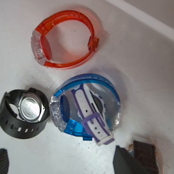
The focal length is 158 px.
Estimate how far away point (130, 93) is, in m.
0.18
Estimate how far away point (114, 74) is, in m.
0.18
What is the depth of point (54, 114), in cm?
17.2
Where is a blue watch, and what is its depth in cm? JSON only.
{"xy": [72, 126], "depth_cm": 17.4}
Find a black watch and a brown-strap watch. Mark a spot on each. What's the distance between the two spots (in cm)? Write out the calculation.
Black watch: pixel (24, 113), depth ~ 19.6 cm
Brown-strap watch: pixel (145, 153), depth ~ 15.0 cm
Gap across the image ~ 12.8 cm
Depth gap = 19.6 - 15.0 = 4.6 cm
Distance = sqrt(gap across the image**2 + depth gap**2) = sqrt(12.8**2 + 4.6**2) = 13.6 cm
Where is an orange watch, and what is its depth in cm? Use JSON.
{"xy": [40, 46], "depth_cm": 17.7}
